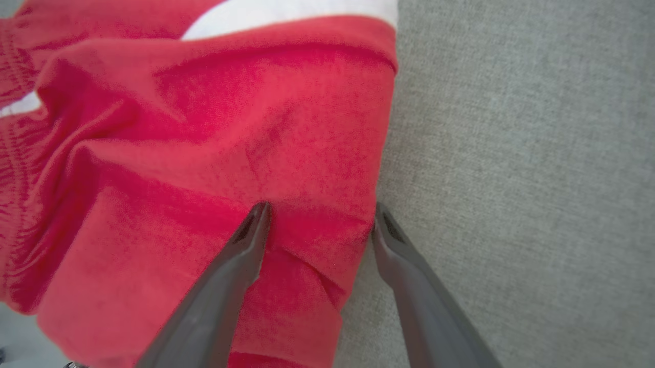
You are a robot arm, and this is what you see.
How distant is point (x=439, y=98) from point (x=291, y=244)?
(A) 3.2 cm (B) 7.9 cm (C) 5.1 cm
B

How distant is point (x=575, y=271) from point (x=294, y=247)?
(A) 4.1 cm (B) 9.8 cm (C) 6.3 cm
B

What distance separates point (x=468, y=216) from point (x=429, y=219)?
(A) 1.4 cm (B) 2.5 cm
A

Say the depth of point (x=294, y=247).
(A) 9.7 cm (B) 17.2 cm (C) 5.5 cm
A

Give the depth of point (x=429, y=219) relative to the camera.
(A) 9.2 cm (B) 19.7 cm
A

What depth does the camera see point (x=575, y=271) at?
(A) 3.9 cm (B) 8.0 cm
B

